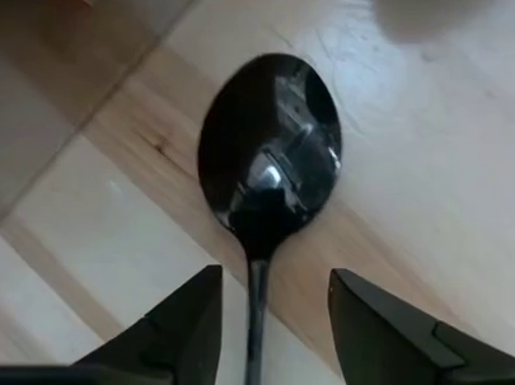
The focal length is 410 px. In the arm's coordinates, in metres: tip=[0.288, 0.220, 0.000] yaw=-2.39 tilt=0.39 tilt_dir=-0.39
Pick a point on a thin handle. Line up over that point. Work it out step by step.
Thin handle: at (254, 327)
Where the gripper would land: (282, 278)
Gap right in the picture ≈ -0.008 m
Gap up in the picture ≈ -0.013 m
Picture right, in the arm's axes = (cos(yaw), sin(yaw)) = (cos(-2.39), sin(-2.39)) = (-0.731, -0.683)
Picture up, in the arm's axes = (-sin(yaw), cos(yaw)) = (0.683, -0.731)
Move = gap right × picture right + gap up × picture up = -0.008 × (-0.731, -0.683) + (-0.013) × (0.683, -0.731) = (-0.003, 0.015) m
Goal = tip + move = (0.288, 0.220) + (-0.003, 0.015) = (0.285, 0.235) m
Length of the move = √((-0.003)² + 0.015²) = 0.015 m
Lined up already (within 0.02 m)? 0.015 < 0.02, so yes
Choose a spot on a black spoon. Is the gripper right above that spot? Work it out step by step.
Black spoon: at (270, 135)
Where the gripper would land: (282, 278)
Gap right in the picture ≈ -0.003 m
Gap up in the picture ≈ 0.041 m
Picture right, in the arm's axes = (cos(yaw), sin(yaw)) = (cos(-2.39), sin(-2.39)) = (-0.731, -0.683)
Picture up, in the arm's axes = (-sin(yaw), cos(yaw)) = (0.683, -0.731)
Move = gap right × picture right + gap up × picture up = -0.003 × (-0.731, -0.683) + 0.041 × (0.683, -0.731) = (0.030, -0.028) m
Goal = tip + move = (0.288, 0.220) + (0.030, -0.028) = (0.318, 0.192) m
Length of the move = √(0.030² + (-0.028)²) = 0.041 m
Lined up (within 0.02 m)? 0.041 ≥ 0.02, so no
